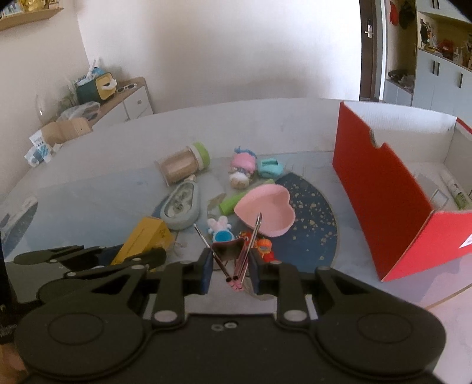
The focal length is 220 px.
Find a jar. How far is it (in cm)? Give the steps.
Position in the image: (192, 159)
Opposite edges: (162, 174), (207, 151)
Apparent size = √((207 - 162)² + (174 - 151)²) = 51 px
Actual size ≈ 7.4 cm
Depth = focal length × actual size / apparent size = 220 × 7.4 / 51 = 31.9 cm
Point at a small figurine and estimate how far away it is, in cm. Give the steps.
Position in the image: (243, 163)
Opposite edges: (230, 165), (254, 172)
Apparent size = √((254 - 230)² + (172 - 165)²) = 25 px
Actual size ≈ 3.4 cm
Depth = focal length × actual size / apparent size = 220 × 3.4 / 25 = 29.9 cm
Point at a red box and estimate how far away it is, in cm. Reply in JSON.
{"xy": [410, 236], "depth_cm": 12.7}
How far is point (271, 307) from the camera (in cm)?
18.0
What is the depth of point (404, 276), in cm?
16.7
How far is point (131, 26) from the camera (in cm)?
79.3
